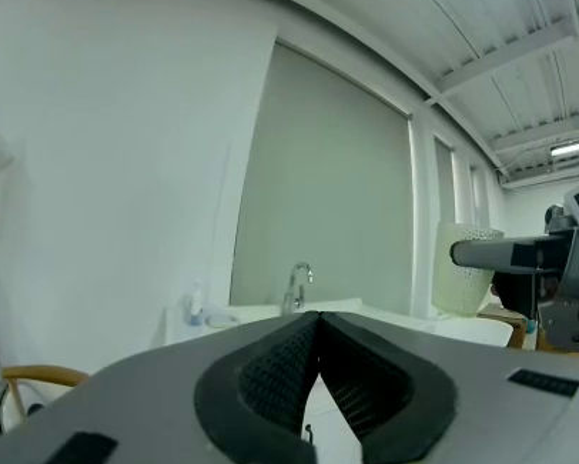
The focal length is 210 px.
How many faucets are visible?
There is one faucet visible.
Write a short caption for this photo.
A gripper's view of a white room with a faucet, a large covered window and a robot arm by a perforated bin.
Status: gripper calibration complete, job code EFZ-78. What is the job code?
EFZ-78
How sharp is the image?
Soft and slightly blurry
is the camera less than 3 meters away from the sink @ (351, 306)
yes
